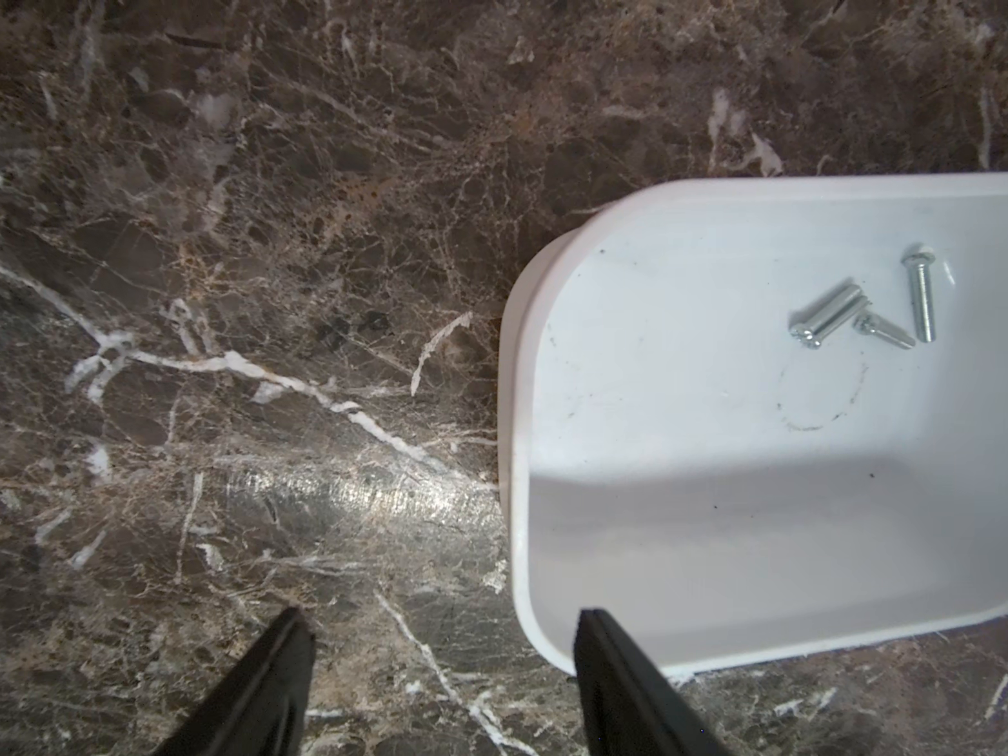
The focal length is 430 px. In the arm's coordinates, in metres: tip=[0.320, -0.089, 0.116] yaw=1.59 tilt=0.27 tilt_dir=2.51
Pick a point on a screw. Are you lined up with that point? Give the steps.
Screw: at (920, 259)
Where the gripper would land: (406, 448)
Error right in the image ≈ 0.234 m
Error up in the image ≈ 0.076 m
Image right, in the arm's axes = (cos(yaw), sin(yaw)) = (cos(1.59), sin(1.59)) = (-0.019, 1.000)
Image up, in the arm's axes = (-sin(yaw), cos(yaw)) = (-1.000, -0.019)
Move = error right × image right + error up × image up = 0.234 × (-0.019, 1.000) + 0.076 × (-1.000, -0.019) = (-0.080, 0.233) m
New position = tip + move = (0.320, -0.089) + (-0.080, 0.233) = (0.240, 0.144) m
Length of the move = √((-0.080)² + 0.233²) = 0.246 m
Lined up (within 0.02 m)? 0.246 ≥ 0.02, so no
